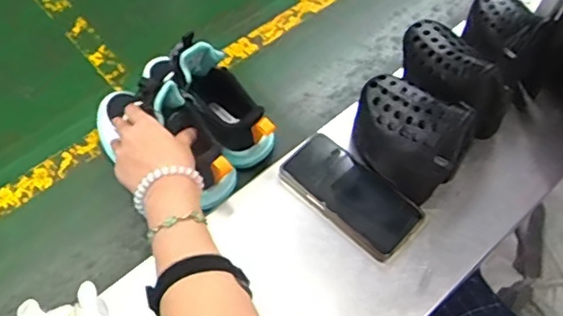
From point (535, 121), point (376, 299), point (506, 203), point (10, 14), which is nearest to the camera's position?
point (376, 299)

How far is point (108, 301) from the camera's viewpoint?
0.552 meters

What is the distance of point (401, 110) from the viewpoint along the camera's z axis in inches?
22.98

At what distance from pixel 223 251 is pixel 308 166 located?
0.448 feet

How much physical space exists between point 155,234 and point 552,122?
51.5cm

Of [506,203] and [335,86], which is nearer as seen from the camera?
[506,203]

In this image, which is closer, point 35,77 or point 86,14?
point 35,77

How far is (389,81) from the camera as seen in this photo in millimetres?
602

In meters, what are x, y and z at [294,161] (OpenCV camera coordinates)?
(0.015, 0.004, 0.614)

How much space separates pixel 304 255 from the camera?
1.922 feet

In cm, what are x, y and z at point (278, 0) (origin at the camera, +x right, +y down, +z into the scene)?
(-0.4, -23.8, 81.6)

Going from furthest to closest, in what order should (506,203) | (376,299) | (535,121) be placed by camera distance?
(535,121) > (506,203) > (376,299)

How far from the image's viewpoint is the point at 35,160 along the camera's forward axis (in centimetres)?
65.6

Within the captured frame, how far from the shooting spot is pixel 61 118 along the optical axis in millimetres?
685

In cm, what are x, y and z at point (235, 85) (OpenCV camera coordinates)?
(-5.4, -8.4, 63.0)

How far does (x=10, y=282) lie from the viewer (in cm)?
57.7

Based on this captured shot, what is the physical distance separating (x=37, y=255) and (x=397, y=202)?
0.402 meters

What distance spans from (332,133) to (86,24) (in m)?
0.385

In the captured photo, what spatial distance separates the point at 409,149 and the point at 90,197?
36.7cm

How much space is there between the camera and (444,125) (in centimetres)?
54.9

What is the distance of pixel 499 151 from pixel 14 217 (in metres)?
0.572

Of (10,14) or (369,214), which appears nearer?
(369,214)

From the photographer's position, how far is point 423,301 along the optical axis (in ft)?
1.841
